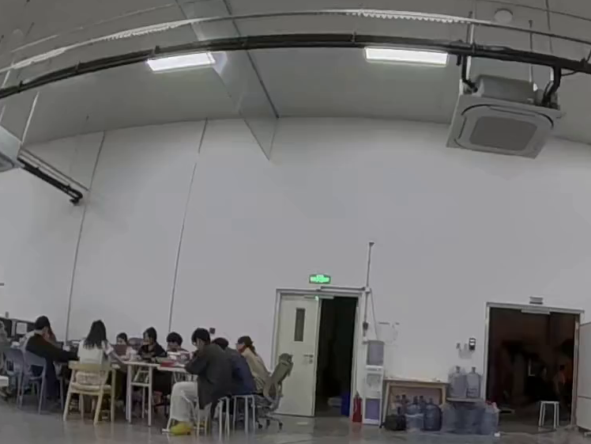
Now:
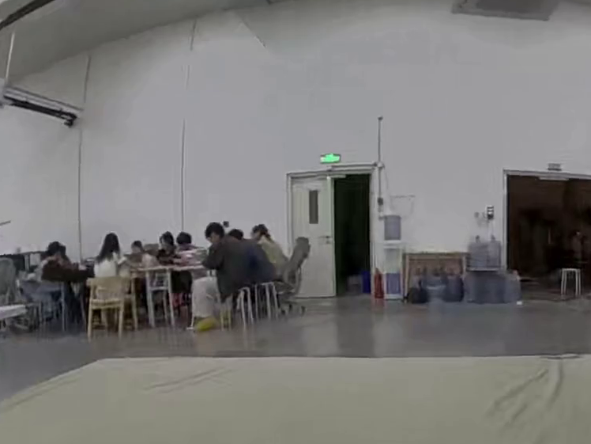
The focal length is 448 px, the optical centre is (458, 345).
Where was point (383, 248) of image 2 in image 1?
[365, 373]
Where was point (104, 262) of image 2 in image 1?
[91, 349]
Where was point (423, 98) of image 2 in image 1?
[413, 227]
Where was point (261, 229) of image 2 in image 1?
[246, 341]
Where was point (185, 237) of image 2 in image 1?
[175, 337]
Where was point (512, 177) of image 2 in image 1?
[495, 309]
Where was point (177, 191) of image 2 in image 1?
[169, 290]
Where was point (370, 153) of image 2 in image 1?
[359, 278]
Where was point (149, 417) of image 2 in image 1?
out of view
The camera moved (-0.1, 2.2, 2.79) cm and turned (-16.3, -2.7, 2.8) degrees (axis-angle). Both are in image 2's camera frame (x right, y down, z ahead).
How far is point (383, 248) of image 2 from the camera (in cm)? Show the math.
Match in image 1: (365, 373)
Lens distortion: small
Corrected for the turn = (365, 373) rotated by (16.3, 2.7, -2.8) degrees = (384, 248)
Parallax in x = 384 - 383 = 1 px, too small to triangulate
Estimated depth ≈ 691.6 cm
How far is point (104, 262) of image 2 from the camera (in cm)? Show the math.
Match in image 1: (91, 349)
Lens distortion: too large to triangulate
Estimated depth ≈ 415.2 cm
